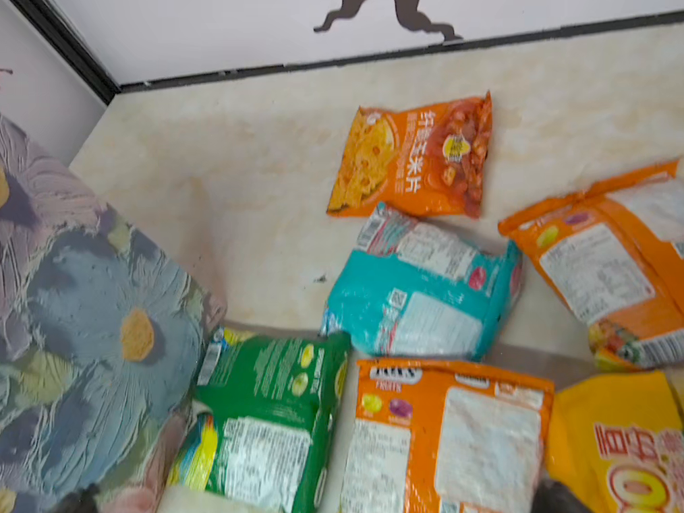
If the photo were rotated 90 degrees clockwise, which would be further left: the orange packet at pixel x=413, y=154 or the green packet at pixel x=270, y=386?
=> the green packet
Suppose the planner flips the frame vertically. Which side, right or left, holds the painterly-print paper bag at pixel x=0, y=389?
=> left
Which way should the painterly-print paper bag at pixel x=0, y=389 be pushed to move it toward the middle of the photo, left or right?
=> right
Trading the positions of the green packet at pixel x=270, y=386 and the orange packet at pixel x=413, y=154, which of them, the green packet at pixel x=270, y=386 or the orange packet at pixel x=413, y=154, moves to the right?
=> the green packet
